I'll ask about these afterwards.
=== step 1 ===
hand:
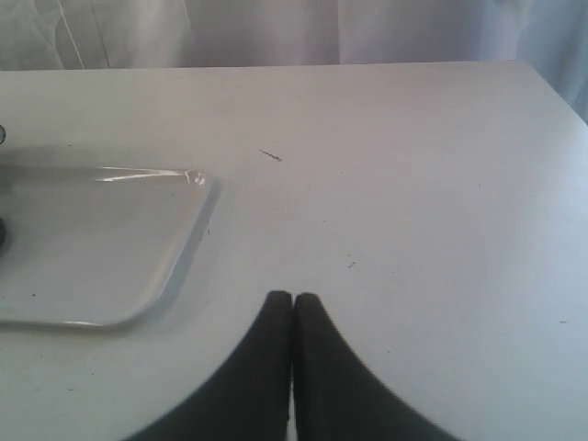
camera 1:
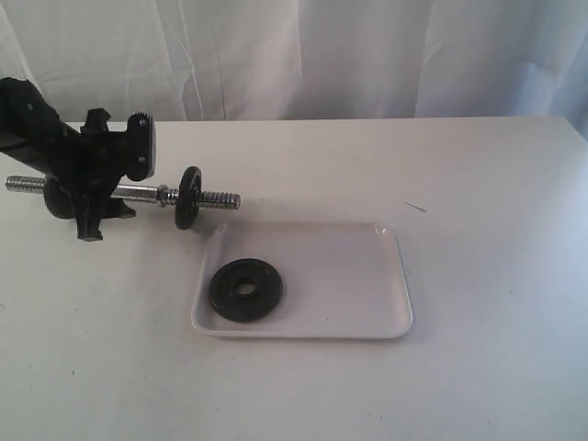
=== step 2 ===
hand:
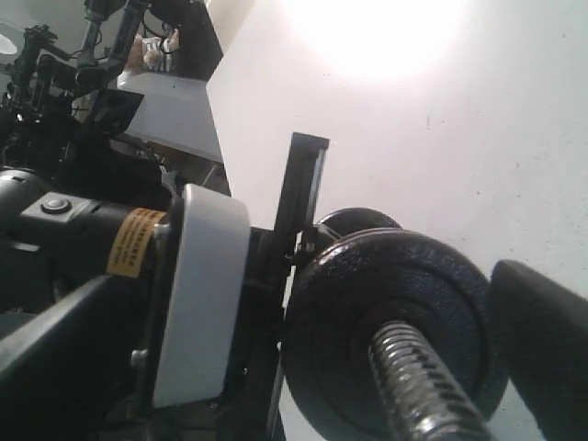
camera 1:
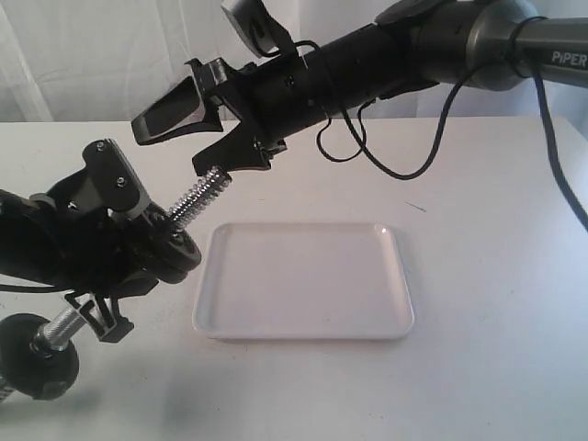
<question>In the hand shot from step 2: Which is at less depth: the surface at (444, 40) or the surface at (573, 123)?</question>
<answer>surface at (573, 123)</answer>
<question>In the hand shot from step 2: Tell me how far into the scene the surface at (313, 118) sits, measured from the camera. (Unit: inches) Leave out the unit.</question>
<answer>16.7</answer>
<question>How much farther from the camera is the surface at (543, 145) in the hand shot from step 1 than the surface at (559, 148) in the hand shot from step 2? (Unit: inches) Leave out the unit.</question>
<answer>9.1</answer>
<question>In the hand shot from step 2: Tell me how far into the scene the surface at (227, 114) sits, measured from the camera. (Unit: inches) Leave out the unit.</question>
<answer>23.0</answer>
